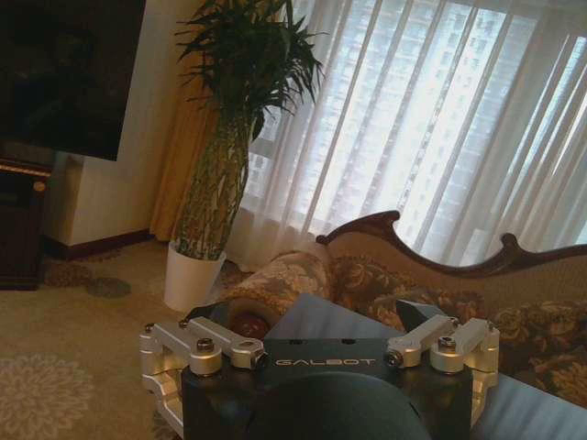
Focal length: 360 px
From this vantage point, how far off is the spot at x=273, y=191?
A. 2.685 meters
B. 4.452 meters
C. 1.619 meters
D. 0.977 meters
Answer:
A.
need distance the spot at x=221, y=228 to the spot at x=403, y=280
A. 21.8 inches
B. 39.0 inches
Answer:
B.
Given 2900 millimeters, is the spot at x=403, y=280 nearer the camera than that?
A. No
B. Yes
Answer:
B.
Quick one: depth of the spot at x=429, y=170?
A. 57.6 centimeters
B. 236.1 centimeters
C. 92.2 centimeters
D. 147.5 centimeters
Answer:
B.
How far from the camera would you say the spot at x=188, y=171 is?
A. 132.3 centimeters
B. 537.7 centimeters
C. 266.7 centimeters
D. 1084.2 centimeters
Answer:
C.
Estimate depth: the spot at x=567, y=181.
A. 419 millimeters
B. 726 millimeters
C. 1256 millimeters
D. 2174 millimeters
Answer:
D.
